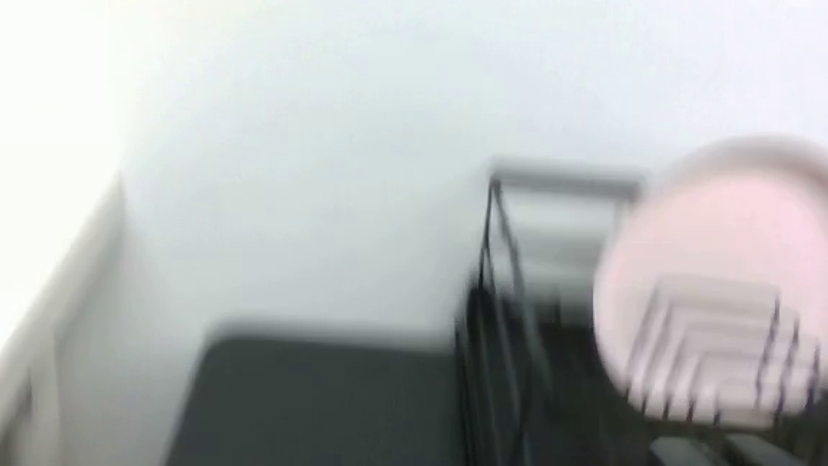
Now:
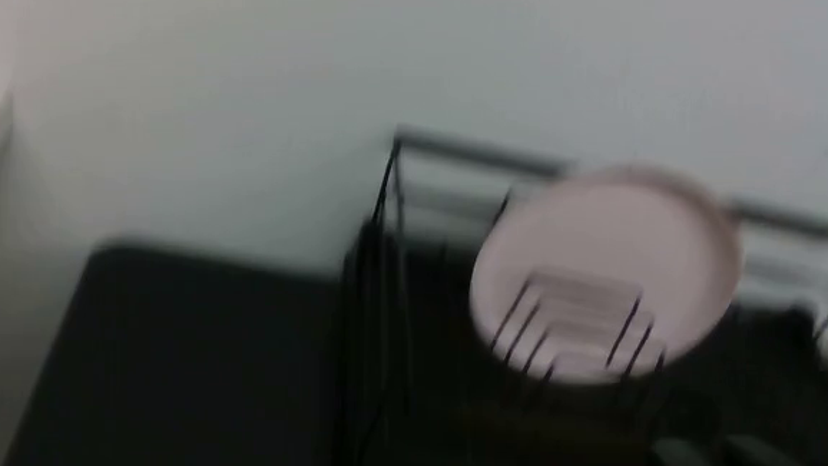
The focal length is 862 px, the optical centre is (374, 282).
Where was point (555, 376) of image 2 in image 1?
[699, 401]
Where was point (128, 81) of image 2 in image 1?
[226, 157]
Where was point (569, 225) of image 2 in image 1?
[687, 228]
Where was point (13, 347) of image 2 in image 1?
[131, 456]
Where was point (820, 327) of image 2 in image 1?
out of view
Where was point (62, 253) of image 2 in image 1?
[174, 346]
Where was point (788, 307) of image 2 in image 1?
out of view
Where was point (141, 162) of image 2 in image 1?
[243, 239]
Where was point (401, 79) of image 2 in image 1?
[488, 117]
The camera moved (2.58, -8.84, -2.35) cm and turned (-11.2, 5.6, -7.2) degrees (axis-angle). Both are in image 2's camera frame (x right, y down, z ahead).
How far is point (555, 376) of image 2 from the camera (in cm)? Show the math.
Match in image 1: (699, 401)
Lens distortion: small
Without the rotation = (699, 401) rotated by (11.2, -5.6, 7.2) degrees = (597, 264)
Disparity in y = 264 - 376 = -112 px
Pixels from centre = 264 - 282 = -18 px
Depth = (focal length × move down - pixels from centre × move ahead) / disparity = (862 × (-8.84) - (-18) × (-2.35)) / (-112) = (-7620.08 - 42.3) / (-112) = -7662.38 / (-112) = 68.4 cm
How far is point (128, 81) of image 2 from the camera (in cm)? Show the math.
Match in image 1: (226, 157)
Lens distortion: small
Without the rotation = (226, 157) rotated by (11.2, -5.6, 7.2) degrees = (157, -52)
Disparity in y = -52 - 81 = -133 px
Pixels from centre = -52 - 282 = -334 px
Depth = (focal length × move down - pixels from centre × move ahead) / disparity = (862 × (-8.84) - (-334) × (-2.35)) / (-133) = (-7620.08 - 784.9) / (-133) = -8404.98 / (-133) = 63.2 cm
